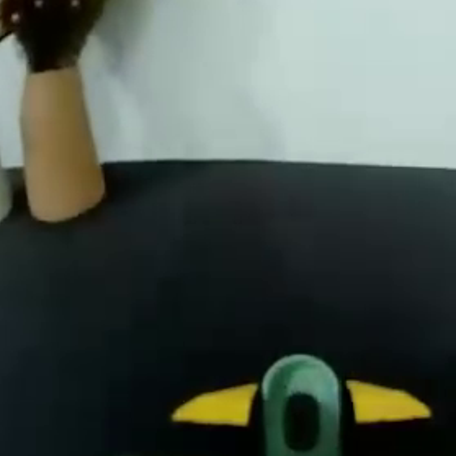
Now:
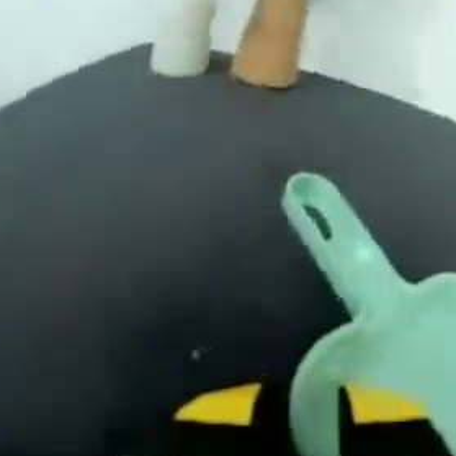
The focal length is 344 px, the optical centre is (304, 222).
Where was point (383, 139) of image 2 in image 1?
[203, 260]
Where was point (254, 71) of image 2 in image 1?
[46, 202]
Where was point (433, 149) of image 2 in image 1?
[289, 241]
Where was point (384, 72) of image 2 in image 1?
[228, 131]
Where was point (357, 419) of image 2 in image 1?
on the gripper
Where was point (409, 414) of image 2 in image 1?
on the gripper
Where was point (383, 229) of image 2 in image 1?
out of view
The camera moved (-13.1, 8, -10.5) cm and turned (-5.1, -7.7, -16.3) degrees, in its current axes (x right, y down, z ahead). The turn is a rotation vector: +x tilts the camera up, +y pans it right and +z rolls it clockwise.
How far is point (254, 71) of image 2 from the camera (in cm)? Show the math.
Same point in image 1: (46, 202)
Lens distortion: too large to triangulate
Depth by eye ≈ 39.1 cm
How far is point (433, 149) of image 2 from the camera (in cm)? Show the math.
Same point in image 1: (289, 241)
Lens distortion: too large to triangulate
Depth by eye ≈ 38.6 cm
